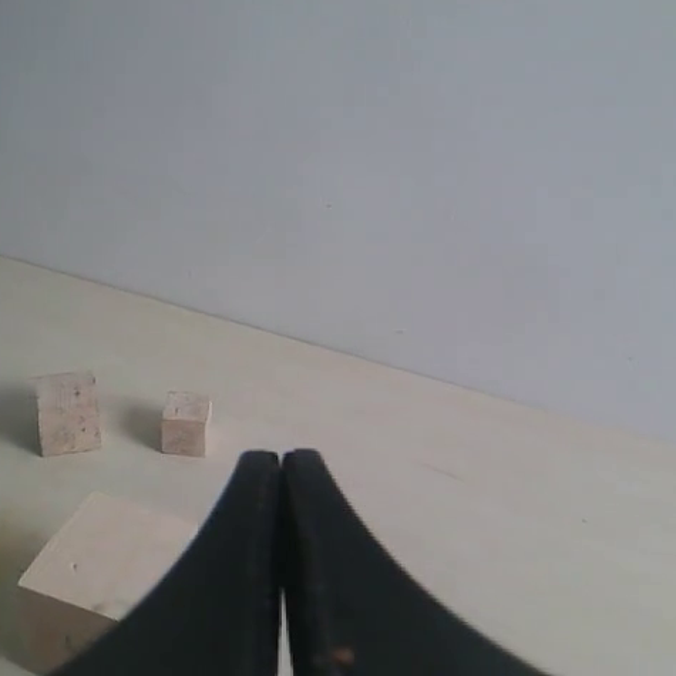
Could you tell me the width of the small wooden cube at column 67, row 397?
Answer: 4.8 cm
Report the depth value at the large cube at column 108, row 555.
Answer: 42.5 cm
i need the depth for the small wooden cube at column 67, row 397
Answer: 60.0 cm
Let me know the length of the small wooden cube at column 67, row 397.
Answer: 6.8 cm
